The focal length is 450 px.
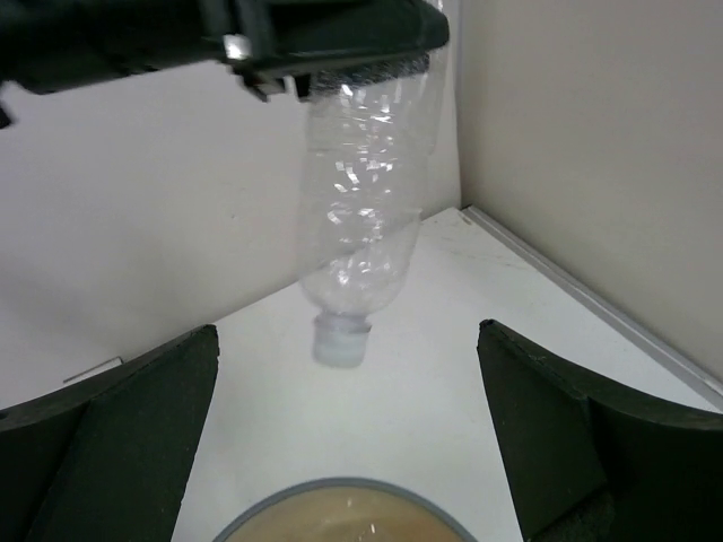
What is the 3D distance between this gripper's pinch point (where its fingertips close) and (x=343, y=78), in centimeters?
11.8

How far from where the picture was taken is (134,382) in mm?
96

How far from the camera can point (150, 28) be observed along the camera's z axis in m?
0.199

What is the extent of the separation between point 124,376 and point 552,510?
96 millimetres

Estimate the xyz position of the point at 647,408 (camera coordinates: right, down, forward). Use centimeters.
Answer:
(4.8, 2.3, 7.5)

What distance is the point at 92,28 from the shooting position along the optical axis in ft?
0.646

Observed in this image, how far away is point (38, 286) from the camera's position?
25.09 inches

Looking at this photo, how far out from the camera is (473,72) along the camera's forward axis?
0.808m

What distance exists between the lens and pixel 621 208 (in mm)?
646

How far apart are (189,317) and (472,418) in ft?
1.677

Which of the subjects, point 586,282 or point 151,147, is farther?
point 586,282

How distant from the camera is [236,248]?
76.5 centimetres

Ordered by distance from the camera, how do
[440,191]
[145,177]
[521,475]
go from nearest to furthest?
[521,475] < [145,177] < [440,191]

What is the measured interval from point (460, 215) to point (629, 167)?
35.5 cm

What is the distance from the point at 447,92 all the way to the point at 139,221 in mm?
575

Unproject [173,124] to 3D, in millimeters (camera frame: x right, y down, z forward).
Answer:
(-261, -205, 609)

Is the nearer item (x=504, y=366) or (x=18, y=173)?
(x=504, y=366)

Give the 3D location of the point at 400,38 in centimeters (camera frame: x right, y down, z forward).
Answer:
(1.6, -10.2, 19.1)

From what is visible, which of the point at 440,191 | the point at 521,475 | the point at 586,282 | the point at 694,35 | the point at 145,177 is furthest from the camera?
the point at 440,191

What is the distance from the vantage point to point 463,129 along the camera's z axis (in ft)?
2.901

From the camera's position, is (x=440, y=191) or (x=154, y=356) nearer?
(x=154, y=356)

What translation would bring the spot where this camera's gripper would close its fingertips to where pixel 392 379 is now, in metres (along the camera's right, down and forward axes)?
(0.048, 0.139, 0.521)

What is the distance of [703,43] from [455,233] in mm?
477

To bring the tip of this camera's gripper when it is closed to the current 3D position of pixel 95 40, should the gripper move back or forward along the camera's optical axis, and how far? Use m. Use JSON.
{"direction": "forward", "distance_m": 0.051}

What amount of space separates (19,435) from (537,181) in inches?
32.24

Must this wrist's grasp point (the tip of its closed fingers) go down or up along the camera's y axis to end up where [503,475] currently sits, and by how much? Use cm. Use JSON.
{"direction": "down", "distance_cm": 23.3}

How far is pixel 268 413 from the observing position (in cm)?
65.6
